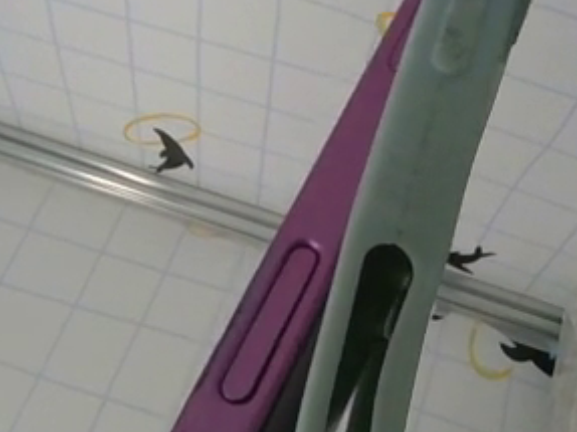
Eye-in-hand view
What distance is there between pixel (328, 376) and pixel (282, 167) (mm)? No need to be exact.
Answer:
795 millimetres.
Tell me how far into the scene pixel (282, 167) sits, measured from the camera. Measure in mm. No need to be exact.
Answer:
863 millimetres.
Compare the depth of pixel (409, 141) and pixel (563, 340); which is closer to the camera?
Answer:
Pixel (409, 141).
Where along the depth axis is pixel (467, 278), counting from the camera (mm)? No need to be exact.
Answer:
914 millimetres.
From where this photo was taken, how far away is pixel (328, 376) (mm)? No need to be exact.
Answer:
71 millimetres.
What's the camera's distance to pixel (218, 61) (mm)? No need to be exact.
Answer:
754 millimetres.
